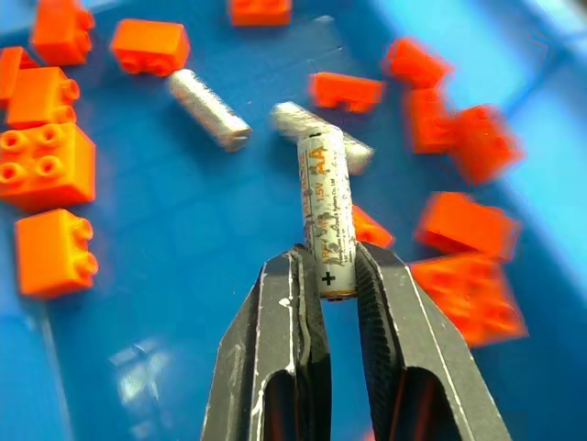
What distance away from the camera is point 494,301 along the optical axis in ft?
0.425

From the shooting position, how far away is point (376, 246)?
9.3cm

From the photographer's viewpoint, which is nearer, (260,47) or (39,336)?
(39,336)

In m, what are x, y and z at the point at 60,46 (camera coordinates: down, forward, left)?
(-0.087, 0.178, 0.115)

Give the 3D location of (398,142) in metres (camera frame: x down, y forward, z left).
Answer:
(-0.037, 0.171, -0.052)

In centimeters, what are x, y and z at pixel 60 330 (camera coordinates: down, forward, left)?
(4.3, 14.1, 9.1)

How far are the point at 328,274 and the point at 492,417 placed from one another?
46 mm

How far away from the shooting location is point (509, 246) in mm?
151

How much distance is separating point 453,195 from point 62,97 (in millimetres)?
187

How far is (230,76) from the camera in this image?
18.9 cm

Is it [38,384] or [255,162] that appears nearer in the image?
[38,384]

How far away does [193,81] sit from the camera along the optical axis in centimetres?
17.2

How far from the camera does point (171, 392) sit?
134 millimetres

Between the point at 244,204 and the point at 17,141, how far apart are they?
100 mm

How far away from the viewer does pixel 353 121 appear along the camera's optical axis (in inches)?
6.95

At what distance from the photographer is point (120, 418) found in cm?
13.1

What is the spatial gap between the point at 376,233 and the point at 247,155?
71 millimetres

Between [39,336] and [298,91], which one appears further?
[298,91]

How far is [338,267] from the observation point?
0.302 ft

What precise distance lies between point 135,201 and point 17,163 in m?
0.047

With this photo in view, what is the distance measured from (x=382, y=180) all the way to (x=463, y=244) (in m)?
0.044
